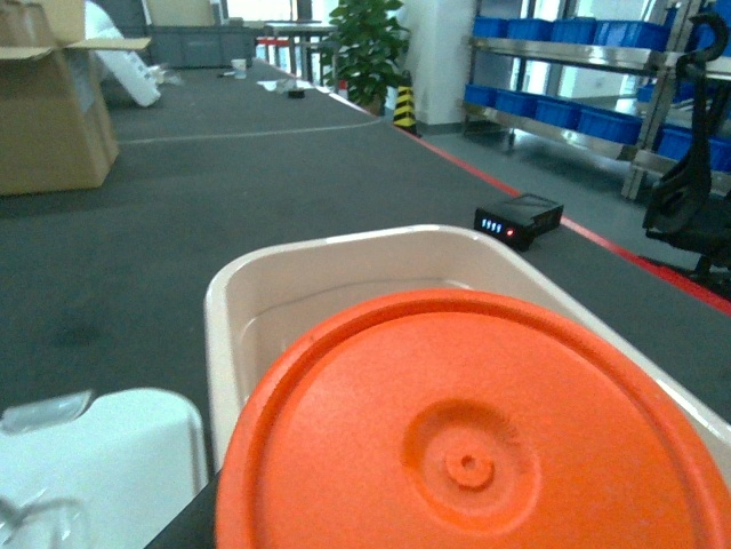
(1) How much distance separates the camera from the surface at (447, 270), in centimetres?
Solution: 40.6 cm.
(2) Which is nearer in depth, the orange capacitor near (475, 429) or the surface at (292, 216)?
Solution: The orange capacitor near (475, 429).
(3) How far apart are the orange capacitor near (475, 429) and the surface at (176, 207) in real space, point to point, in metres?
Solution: 0.852 m.
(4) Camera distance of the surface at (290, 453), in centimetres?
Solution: 7.9 cm.
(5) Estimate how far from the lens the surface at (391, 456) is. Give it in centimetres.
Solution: 7.8 cm.
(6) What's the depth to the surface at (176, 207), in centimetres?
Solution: 82.9 cm.
